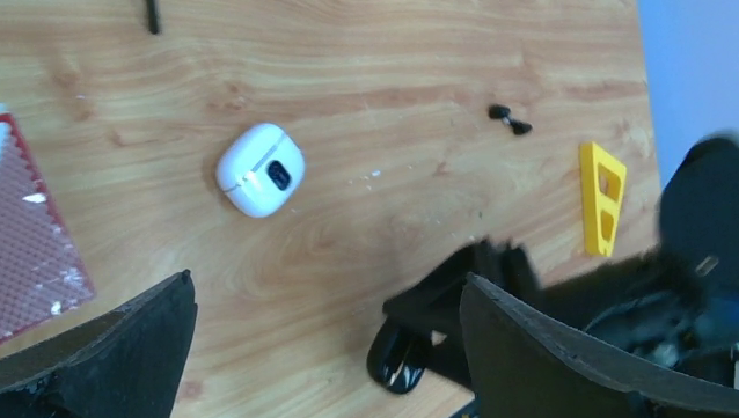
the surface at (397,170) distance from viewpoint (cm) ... 39.5
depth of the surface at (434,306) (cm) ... 31.1
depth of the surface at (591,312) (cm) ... 25.6
